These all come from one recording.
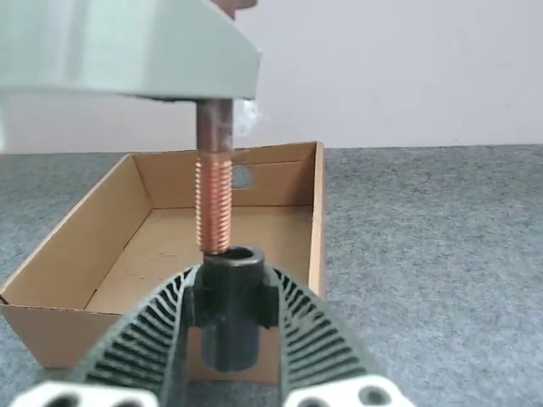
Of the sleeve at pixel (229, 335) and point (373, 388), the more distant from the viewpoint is the sleeve at pixel (229, 335).
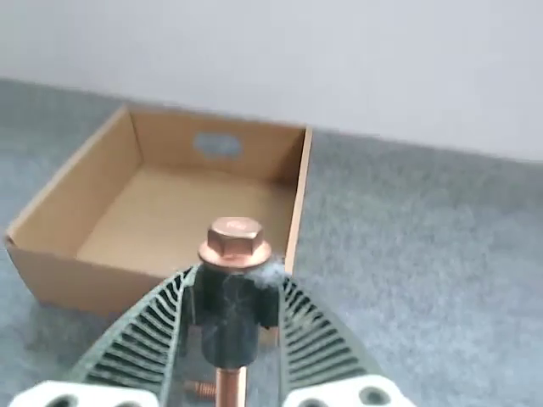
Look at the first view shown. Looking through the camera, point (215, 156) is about 97 mm away.
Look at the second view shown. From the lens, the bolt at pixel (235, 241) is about 105 mm away.
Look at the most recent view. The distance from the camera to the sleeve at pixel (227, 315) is 109 mm.
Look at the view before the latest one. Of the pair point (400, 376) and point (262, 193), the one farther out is point (262, 193).
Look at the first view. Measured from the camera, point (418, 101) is 395 mm away.
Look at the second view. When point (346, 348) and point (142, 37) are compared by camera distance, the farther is point (142, 37).
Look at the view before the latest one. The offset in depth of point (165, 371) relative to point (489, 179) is -280 mm.
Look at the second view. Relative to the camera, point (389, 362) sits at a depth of 254 mm.
